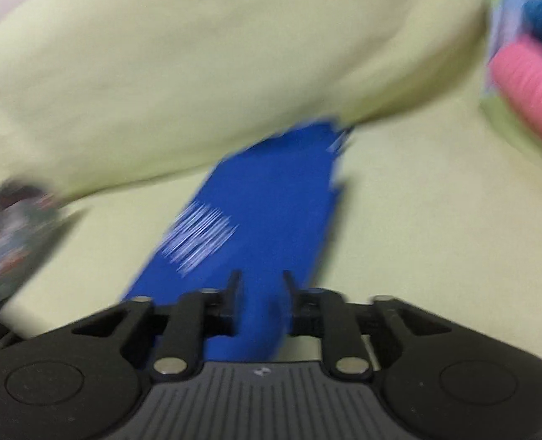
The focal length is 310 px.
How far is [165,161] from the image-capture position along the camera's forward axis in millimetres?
484

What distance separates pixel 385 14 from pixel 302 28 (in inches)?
4.51

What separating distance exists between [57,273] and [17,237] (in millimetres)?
90

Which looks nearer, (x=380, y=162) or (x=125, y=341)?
(x=125, y=341)

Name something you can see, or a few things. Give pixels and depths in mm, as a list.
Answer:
- back cushion (206, 38): 363 mm

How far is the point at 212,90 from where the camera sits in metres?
0.41

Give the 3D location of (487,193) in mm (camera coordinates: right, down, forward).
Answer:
(216, -23, 259)

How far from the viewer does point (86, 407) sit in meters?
0.04

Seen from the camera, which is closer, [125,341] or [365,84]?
[125,341]

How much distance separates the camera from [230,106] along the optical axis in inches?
16.55

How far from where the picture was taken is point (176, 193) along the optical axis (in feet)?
1.42

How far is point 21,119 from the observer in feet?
1.47

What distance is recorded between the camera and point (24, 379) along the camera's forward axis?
1.56 inches

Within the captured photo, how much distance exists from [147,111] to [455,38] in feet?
1.54

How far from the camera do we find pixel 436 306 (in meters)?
0.19

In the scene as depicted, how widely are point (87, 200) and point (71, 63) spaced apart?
26.3 cm

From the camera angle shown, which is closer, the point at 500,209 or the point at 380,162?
the point at 500,209

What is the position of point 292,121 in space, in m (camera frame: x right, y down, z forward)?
(0.031, -0.141, 0.437)
